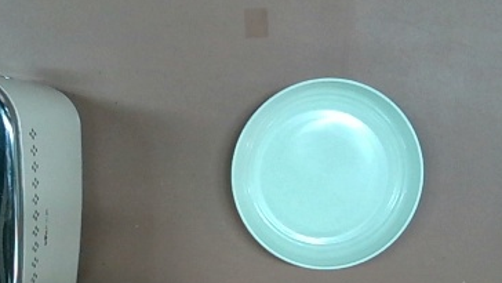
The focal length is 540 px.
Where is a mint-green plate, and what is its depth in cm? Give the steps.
Position in the image: (327, 170)
Endpoints: (232, 173), (422, 173)
Apparent size = 422 - 232 = 190 px
Real size: about 19.8 cm
Distance = focal length * real size / apparent size = 540 * 19.8 / 190 = 56.3 cm
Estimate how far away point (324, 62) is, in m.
0.560
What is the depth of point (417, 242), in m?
0.585
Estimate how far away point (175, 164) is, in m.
0.575
